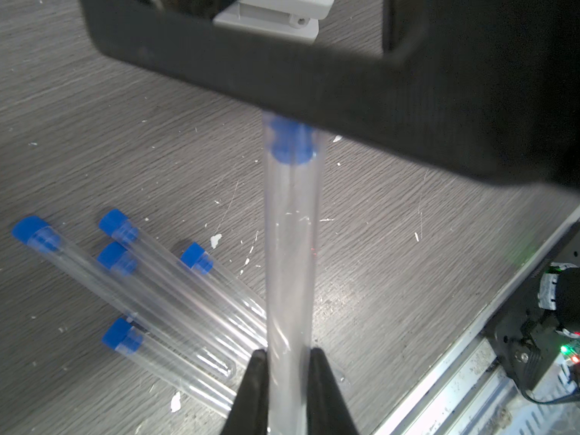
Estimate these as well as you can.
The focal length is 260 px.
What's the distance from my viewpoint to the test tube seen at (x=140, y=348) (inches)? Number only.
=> 6.7
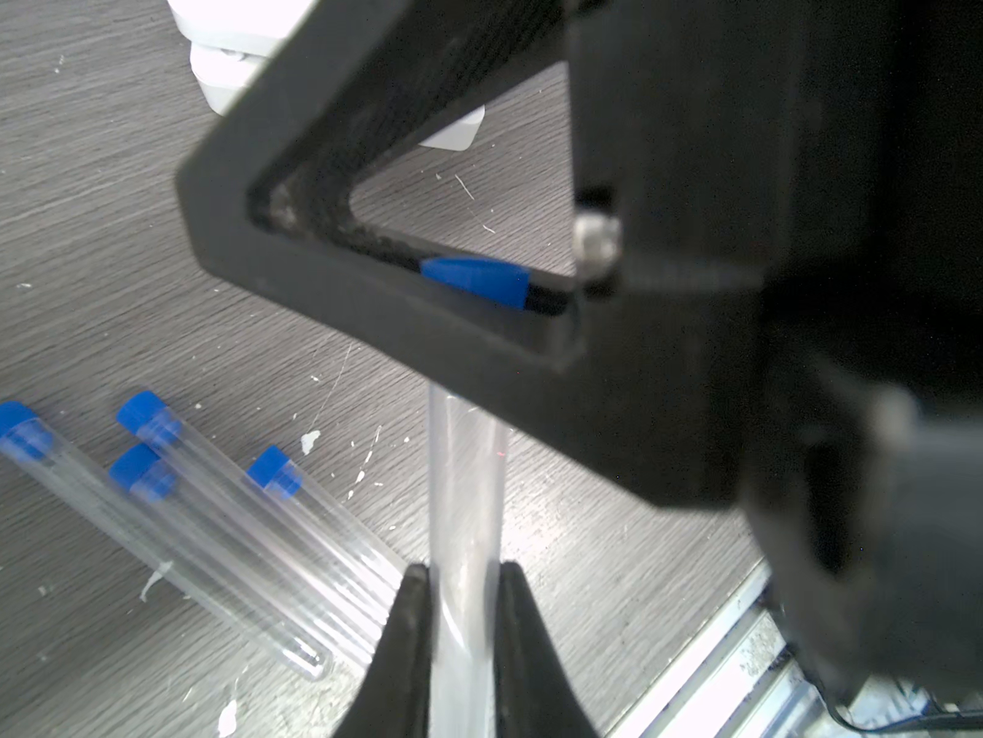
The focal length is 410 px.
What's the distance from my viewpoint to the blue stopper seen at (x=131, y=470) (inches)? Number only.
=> 6.5
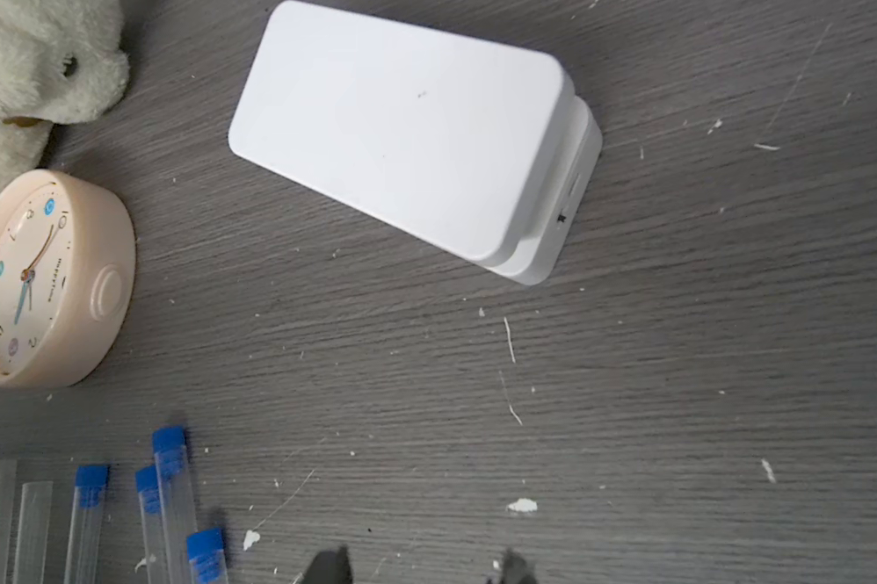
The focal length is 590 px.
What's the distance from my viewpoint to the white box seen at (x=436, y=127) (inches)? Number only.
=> 8.0
